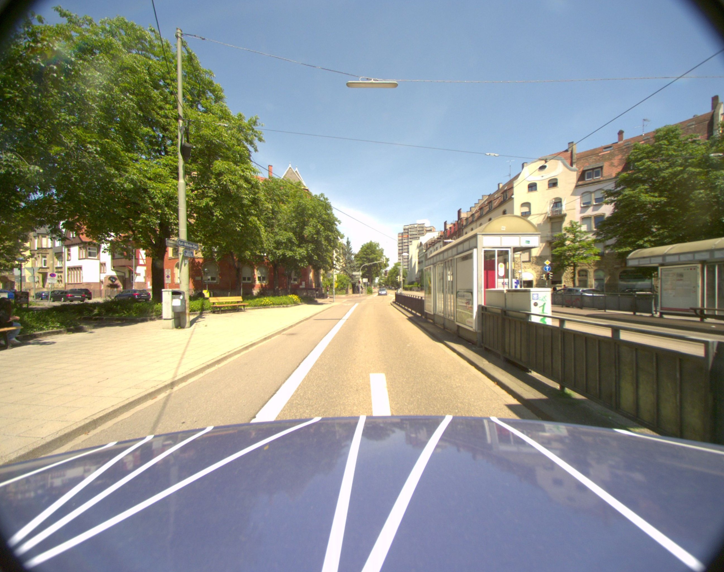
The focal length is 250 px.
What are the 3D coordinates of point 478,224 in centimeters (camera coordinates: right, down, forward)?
(2379, -1243, 5198)

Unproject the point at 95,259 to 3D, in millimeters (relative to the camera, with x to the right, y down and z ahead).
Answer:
(-43393, -4379, 41778)

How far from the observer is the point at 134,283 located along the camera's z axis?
34977 millimetres

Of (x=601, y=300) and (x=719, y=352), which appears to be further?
(x=601, y=300)

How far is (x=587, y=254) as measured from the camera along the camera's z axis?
33992mm

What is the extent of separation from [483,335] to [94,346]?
31.0 ft

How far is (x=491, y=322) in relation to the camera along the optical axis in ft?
16.2

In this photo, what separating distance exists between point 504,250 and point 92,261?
2324 inches

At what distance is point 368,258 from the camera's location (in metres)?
63.7

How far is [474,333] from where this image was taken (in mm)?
5645

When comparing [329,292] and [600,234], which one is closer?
[600,234]

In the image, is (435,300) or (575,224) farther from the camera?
(575,224)

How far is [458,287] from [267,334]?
21.0ft

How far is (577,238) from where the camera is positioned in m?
31.7

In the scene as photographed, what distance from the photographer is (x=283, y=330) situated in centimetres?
965

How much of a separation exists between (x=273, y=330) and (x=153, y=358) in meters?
4.06

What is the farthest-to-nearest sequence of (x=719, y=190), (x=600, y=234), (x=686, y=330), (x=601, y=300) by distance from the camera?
(x=600, y=234)
(x=719, y=190)
(x=601, y=300)
(x=686, y=330)

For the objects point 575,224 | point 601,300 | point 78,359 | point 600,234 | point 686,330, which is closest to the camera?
point 78,359

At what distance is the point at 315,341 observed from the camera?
25.9ft

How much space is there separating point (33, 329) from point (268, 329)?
5988mm

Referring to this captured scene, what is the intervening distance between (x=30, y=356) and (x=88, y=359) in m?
1.36

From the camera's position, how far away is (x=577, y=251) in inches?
1241

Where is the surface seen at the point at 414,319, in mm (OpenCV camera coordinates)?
(2483, 1587, 12076)
